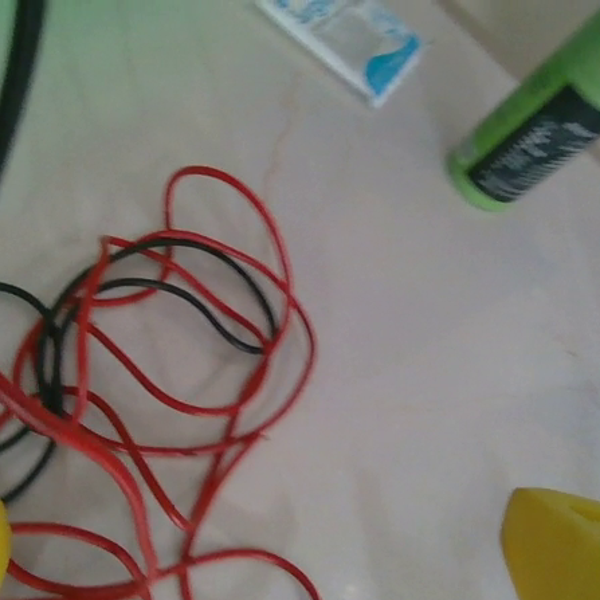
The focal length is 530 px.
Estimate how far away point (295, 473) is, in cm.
20.9
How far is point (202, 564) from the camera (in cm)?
18.3
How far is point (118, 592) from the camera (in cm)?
16.7
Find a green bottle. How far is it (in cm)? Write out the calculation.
Position in the image: (546, 128)
Opposite edges: (530, 76), (594, 143)
Size in the image = √((594 - 530)² + (143 - 76)²) = 93 px
Real size ≈ 4.7 cm
Depth = focal length × real size / size in the image = 530 × 4.7 / 93 = 26.8 cm
